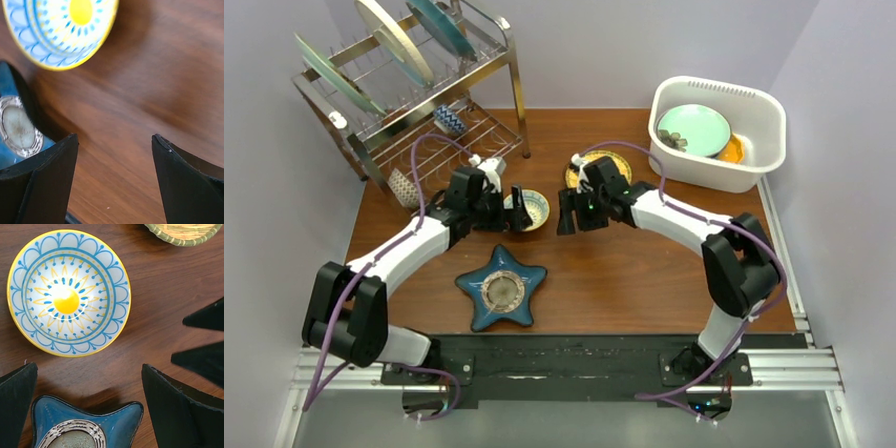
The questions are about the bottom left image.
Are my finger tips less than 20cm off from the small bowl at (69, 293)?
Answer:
yes
